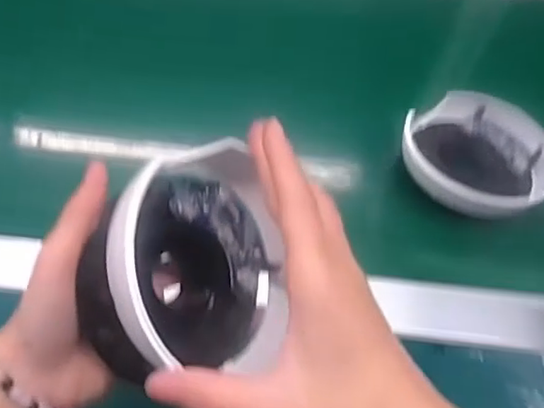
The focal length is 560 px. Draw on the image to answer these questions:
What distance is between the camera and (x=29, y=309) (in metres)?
0.26

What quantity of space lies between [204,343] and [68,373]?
70 millimetres

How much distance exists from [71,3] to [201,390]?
3.306 feet

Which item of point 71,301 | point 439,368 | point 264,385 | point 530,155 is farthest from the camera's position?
point 530,155

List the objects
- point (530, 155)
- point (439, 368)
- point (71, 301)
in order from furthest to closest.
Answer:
point (530, 155) → point (439, 368) → point (71, 301)

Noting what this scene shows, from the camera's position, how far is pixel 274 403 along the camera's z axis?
236 mm

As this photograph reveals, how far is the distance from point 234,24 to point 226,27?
1.7 cm

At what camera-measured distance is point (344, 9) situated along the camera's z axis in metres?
1.11

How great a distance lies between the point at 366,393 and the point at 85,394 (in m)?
0.13

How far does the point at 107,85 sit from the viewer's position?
1.13m

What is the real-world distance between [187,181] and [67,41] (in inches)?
35.98

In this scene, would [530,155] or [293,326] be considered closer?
[293,326]

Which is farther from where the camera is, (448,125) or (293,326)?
(448,125)

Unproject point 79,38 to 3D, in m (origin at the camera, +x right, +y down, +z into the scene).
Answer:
(-0.391, -0.336, 1.069)

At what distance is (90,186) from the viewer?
0.26 meters

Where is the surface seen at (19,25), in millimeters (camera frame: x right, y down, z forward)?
(-501, -353, 1020)

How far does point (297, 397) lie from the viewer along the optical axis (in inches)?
9.36

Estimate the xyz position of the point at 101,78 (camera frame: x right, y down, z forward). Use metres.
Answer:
(-0.357, -0.261, 1.117)

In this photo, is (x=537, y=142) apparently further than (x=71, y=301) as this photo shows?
Yes

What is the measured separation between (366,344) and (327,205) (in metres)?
0.07

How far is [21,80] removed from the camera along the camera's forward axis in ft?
3.44

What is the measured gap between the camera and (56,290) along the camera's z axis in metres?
0.26

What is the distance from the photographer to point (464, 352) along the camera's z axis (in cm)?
43.1
